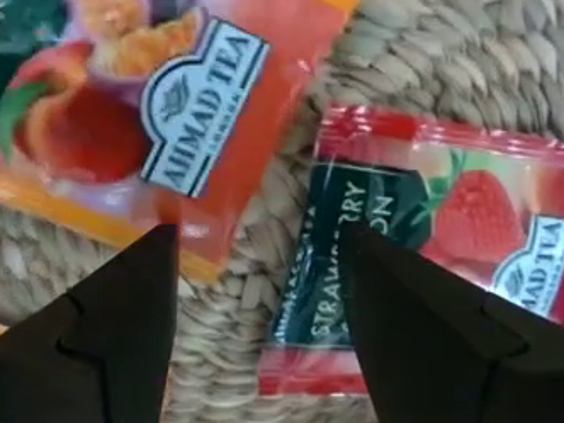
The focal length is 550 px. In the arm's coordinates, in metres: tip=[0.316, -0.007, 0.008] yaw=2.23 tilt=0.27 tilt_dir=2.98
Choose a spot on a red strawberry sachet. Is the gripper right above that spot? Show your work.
Red strawberry sachet: pixel (490, 199)
Spot straight below the gripper: (254, 239)
Gap right in the image ≈ 0.050 m
Gap up in the image ≈ 0.008 m
Image right, in the arm's axes = (cos(yaw), sin(yaw)) = (cos(2.23), sin(2.23)) = (-0.612, 0.790)
Image up, in the arm's axes = (-sin(yaw), cos(yaw)) = (-0.790, -0.612)
Move = gap right · image right + gap up · image up = 0.050 · (-0.612, 0.790) + 0.008 · (-0.790, -0.612) = (-0.037, 0.035) m
New position = tip + move = (0.316, -0.007) + (-0.037, 0.035) = (0.279, 0.028) m
Distance to move = √((-0.037)² + 0.035²) = 0.051 m
Lined up (within 0.02 m)? 0.051 ≥ 0.02, so no
